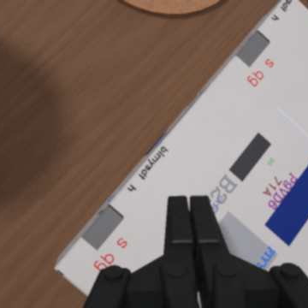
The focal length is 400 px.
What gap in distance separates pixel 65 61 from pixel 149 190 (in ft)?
0.259

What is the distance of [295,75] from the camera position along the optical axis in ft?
0.600

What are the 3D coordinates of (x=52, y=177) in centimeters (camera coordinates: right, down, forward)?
(-4.8, 1.1, 18.7)

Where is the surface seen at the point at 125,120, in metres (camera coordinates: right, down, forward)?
(-0.014, -0.016, 0.197)

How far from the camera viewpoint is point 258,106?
0.178 metres

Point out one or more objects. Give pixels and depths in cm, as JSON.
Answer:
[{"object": "box", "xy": [271, 161], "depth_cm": 17.6}]

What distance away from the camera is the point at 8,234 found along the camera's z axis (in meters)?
0.180

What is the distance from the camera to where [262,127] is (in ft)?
0.580

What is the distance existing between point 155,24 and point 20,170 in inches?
3.92

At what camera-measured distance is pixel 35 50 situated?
0.630ft

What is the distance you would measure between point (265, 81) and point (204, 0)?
6.1cm

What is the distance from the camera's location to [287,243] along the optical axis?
0.173 metres

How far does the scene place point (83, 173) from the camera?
0.190 meters

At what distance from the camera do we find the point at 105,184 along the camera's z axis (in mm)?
191
